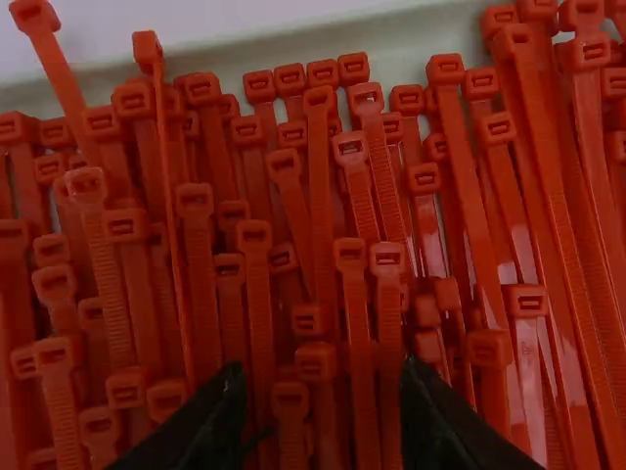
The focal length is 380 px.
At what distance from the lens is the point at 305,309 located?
98 mm

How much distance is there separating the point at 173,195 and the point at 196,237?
0.013 m

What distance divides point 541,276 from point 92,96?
134 mm

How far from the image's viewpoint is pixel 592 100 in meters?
0.100

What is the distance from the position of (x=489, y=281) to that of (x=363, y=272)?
3.3 cm

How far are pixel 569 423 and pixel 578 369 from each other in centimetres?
1.4

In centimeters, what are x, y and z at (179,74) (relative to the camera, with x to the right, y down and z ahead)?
(-4.2, -4.8, 11.1)

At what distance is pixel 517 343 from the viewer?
0.320 ft

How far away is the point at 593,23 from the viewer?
10.1cm

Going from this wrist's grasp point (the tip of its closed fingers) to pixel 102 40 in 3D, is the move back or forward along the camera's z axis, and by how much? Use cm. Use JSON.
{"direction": "forward", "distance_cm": 2.2}

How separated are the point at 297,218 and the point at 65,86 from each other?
0.071 metres

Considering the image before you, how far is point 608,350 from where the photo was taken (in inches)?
3.84

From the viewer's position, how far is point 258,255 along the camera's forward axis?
0.322 ft

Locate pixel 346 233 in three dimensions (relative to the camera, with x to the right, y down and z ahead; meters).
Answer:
(0.007, -0.001, 0.106)

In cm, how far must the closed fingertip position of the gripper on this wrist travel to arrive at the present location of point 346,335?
1.2

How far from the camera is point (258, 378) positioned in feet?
0.313

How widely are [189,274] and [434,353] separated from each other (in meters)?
0.066

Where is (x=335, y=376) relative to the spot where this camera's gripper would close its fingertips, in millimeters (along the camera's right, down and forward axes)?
(3, 0, 2)

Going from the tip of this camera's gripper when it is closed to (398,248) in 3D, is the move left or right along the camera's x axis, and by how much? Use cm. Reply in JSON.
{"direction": "right", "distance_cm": 1.9}

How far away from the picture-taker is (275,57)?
11.3cm

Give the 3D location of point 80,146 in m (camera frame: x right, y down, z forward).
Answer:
(-0.062, -0.024, 0.098)

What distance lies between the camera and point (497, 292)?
98 mm
